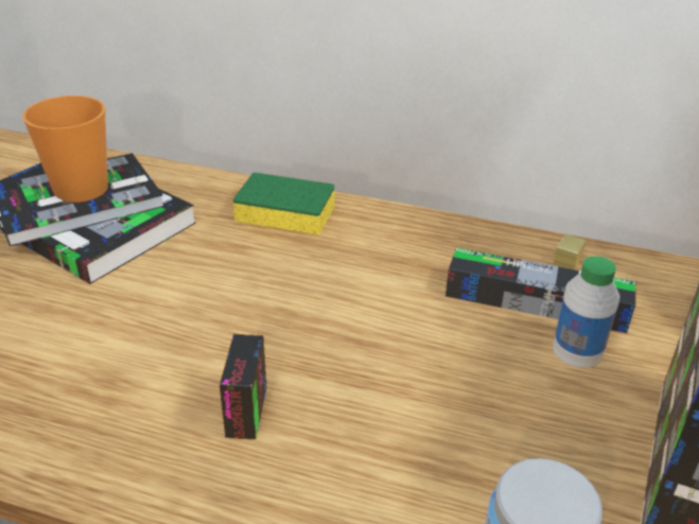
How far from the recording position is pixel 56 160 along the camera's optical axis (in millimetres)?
864

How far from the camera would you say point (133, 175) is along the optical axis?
3.139 ft

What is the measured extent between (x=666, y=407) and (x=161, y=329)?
1.579ft

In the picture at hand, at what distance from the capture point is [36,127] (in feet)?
2.752

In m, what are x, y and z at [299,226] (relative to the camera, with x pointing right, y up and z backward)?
(-0.060, 0.043, -0.930)

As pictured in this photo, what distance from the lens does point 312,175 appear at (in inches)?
54.10

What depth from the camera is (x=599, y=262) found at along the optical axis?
28.14 inches

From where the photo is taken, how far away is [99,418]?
2.266ft

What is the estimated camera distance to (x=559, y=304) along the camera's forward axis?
0.800 m

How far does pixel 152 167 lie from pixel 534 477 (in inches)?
28.46

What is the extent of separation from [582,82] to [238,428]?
29.75 inches

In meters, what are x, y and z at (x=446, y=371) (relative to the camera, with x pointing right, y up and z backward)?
(0.093, -0.106, -0.746)

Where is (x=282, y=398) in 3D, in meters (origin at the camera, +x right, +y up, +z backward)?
(-0.061, -0.125, -0.714)

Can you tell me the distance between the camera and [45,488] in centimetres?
62.9

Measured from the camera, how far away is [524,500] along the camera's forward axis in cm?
50.5
